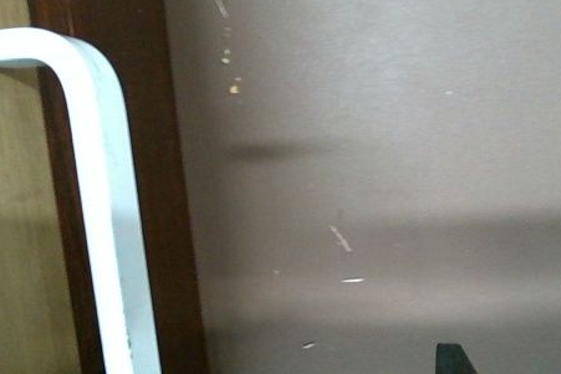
<question>Does reaching the white handle mean moving the hand left or right? Format: JSON</question>
<answer>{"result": "left"}</answer>
